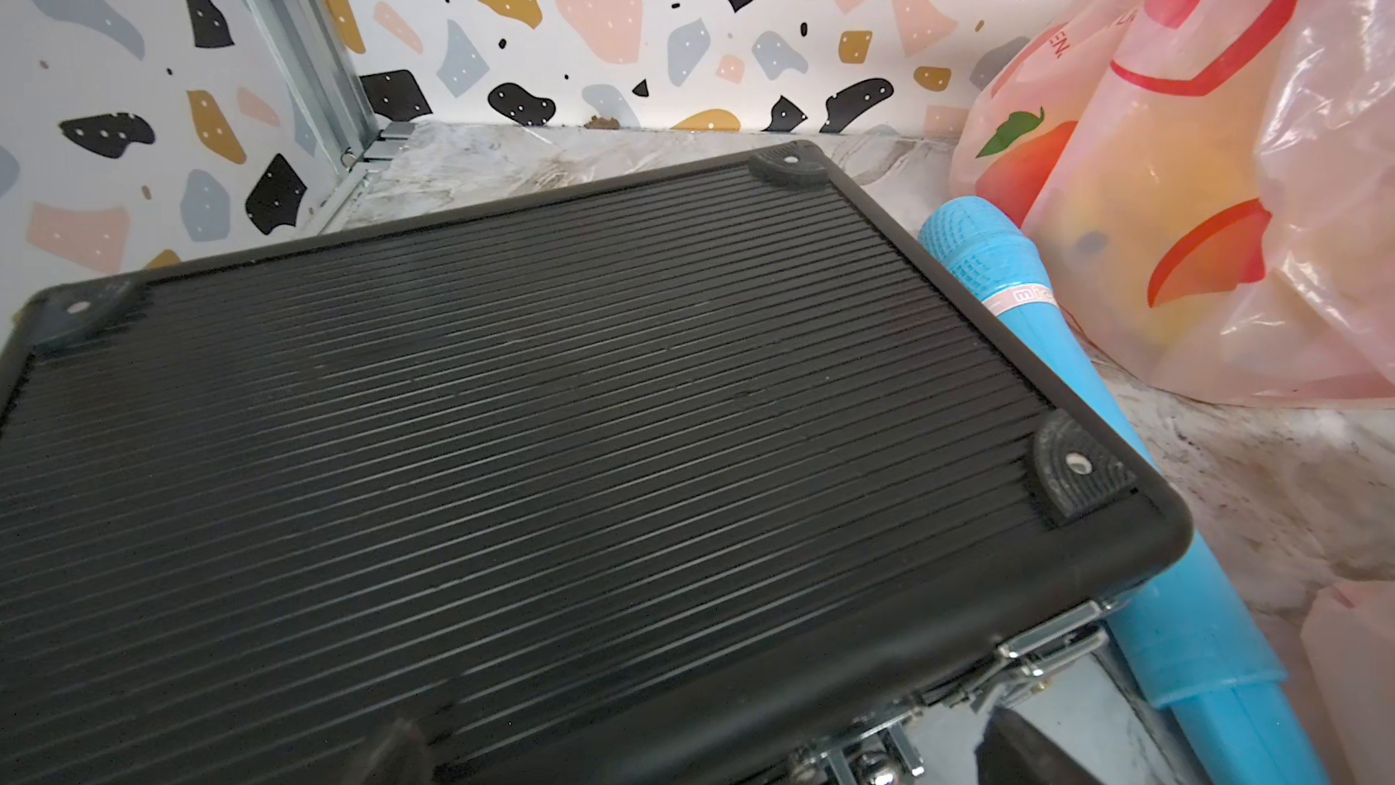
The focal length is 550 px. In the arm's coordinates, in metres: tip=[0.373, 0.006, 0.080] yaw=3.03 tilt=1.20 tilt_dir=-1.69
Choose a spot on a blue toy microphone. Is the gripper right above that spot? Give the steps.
Blue toy microphone: pixel (1186, 614)
Going straight down, the gripper lands at: (701, 755)
Offset right in the picture ~ 0.133 m
Offset up in the picture ~ 0.038 m
Picture right, in the arm's axes = (cos(yaw), sin(yaw)) = (cos(3.03), sin(3.03)) = (-0.994, 0.111)
Picture up, in the arm's axes = (-sin(yaw), cos(yaw)) = (-0.111, -0.994)
Move = offset right * picture right + offset up * picture up = 0.133 * (-0.994, 0.111) + 0.038 * (-0.111, -0.994) = (-0.136, -0.023) m
Goal = tip + move = (0.373, 0.006) + (-0.136, -0.023) = (0.237, -0.017) m
Length of the move = sqrt((-0.136)**2 + (-0.023)**2) = 0.138 m
Lined up (within 0.02 m)? 0.138 >= 0.02, so no
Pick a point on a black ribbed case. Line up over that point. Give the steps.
Black ribbed case: pixel (476, 468)
Going straight down, the gripper lands at: (701, 755)
Offset right in the picture ~ -0.057 m
Offset up in the picture ~ 0.061 m
Picture right, in the arm's axes = (cos(yaw), sin(yaw)) = (cos(3.03), sin(3.03)) = (-0.994, 0.111)
Picture up, in the arm's axes = (-sin(yaw), cos(yaw)) = (-0.111, -0.994)
Move = offset right * picture right + offset up * picture up = -0.057 * (-0.994, 0.111) + 0.061 * (-0.111, -0.994) = (0.050, -0.067) m
Goal = tip + move = (0.373, 0.006) + (0.050, -0.067) = (0.423, -0.061) m
Length of the move = sqrt(0.050**2 + (-0.067)**2) = 0.084 m
Lined up before the move (within 0.02 m)? 0.084 >= 0.02, so no
